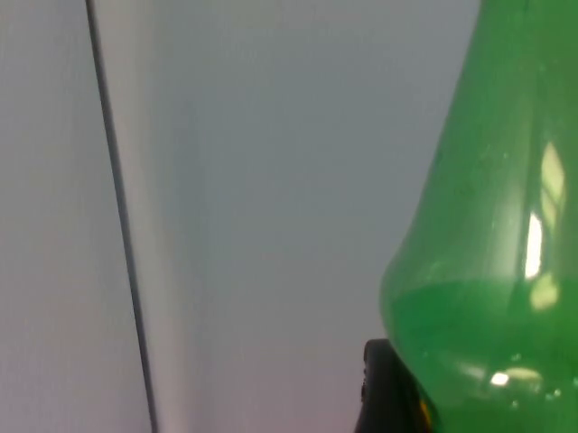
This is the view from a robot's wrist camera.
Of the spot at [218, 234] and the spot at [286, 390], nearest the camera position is the spot at [218, 234].
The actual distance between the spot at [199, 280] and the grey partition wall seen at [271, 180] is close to 5 centimetres.
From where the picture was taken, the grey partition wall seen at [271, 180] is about 23 centimetres away.
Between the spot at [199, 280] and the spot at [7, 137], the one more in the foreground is the spot at [7, 137].
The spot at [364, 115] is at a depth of 25 centimetres.
